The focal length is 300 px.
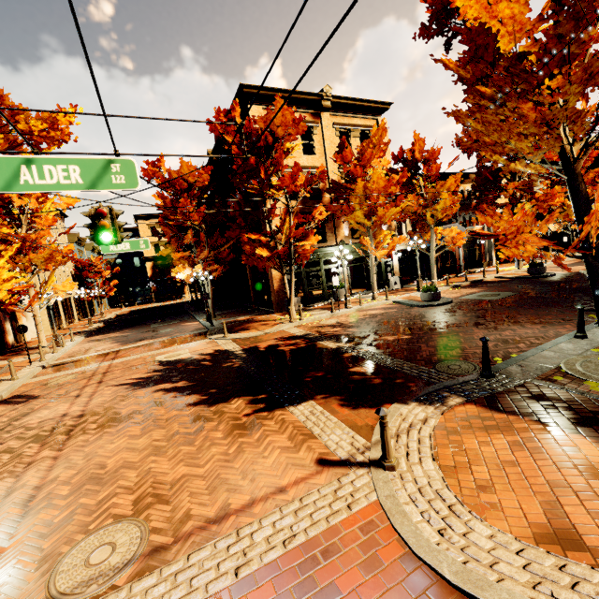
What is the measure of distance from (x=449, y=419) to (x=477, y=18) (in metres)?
7.18

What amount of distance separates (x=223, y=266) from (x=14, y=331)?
1737 cm

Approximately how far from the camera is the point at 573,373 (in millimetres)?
6008

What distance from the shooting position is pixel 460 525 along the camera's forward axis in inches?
129

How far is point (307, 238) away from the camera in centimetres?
1664

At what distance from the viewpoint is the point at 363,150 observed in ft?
59.1

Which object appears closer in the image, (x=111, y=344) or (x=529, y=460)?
(x=529, y=460)

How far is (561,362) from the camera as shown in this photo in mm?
6582

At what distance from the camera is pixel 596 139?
5512 mm

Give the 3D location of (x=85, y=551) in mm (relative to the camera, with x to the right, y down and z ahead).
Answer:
(-2614, 3083, 3660)

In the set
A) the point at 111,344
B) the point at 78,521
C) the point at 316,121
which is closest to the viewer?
the point at 78,521

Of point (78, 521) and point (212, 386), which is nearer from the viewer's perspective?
point (78, 521)

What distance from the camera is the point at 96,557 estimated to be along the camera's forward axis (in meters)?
3.56

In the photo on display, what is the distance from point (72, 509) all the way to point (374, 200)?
1727cm

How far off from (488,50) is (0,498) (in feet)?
37.7

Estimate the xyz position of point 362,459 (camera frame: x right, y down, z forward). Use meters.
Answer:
(0.97, 2.46, 4.61)

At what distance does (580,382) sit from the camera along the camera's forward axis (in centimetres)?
573

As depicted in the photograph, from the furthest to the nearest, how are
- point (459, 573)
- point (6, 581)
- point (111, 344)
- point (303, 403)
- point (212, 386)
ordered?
point (111, 344) → point (212, 386) → point (303, 403) → point (6, 581) → point (459, 573)

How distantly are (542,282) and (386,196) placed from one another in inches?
421

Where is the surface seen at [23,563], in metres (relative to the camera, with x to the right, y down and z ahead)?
(-3.34, 3.20, 3.63)

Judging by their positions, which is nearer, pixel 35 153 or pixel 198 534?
pixel 198 534

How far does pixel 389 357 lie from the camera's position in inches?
350

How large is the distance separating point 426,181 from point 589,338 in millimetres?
15534
